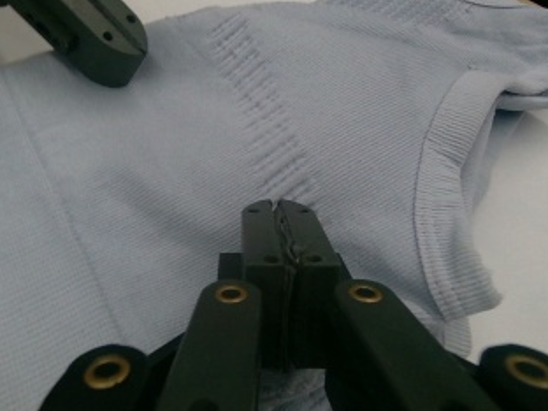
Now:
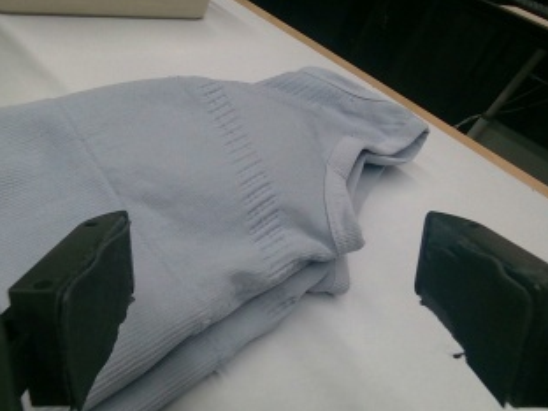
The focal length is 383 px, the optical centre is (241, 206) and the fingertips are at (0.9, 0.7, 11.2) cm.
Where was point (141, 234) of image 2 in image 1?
[102, 289]
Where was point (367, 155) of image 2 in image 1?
[502, 98]
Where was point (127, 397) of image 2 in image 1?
out of view
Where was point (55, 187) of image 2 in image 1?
out of view
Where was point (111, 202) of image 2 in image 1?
[60, 234]
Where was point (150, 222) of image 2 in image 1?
[118, 268]
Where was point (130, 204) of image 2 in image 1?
[89, 238]
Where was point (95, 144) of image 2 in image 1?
[49, 140]
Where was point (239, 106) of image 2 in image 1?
[272, 53]
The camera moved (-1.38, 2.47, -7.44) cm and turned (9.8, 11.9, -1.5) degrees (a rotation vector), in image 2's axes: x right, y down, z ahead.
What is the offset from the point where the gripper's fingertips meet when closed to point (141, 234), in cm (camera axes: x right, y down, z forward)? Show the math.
Same point in image 1: (102, 289)
Lens distortion: small
With the camera's turn undone = (102, 289) rotated by (-9.8, -11.9, 1.5) degrees = (-12, 369)
Disparity in x = -12 − 141 = -153 px
Pixels from centre = -12 − 241 = -253 px
Depth = (focal length × move right − pixels from centre × move ahead) / disparity = (383 × (-1.38) − (-253) × (-7.44)) / (-153) = (-528.54 − 1882.32) / (-153) = -2410.86 / (-153) = 15.8 cm
Right of the camera = (x − centre x) × depth / focal length = (141 − 241) × 15.8 / 383 = -4.1 cm
Down from the camera = (y − centre y) × depth / focal length = (234 − 206) × 15.8 / 383 = 1.2 cm
Offset = (right, down, depth) − fingertips = (-4.1, 1.2, 15.8) − (0.9, 0.7, 11.2) = (-5.0, 0.5, 4.6) cm
Between the fingers? no
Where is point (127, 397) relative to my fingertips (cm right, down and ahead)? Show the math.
Same point in image 1: out of view, so can't triangulate
Estimated depth ≈ 12.4 cm
Right of the camera = (x − centre x) × depth / focal length = (127 − 241) × 12.4 / 383 = -3.7 cm
Down from the camera = (y − centre y) × depth / focal length = (397 − 206) × 12.4 / 383 = 6.2 cm
Offset = (right, down, depth) − fingertips = (-3.7, 6.2, 12.4) − (0.9, 0.7, 11.2) = (-4.6, 5.5, 1.2) cm
Between the fingers? no
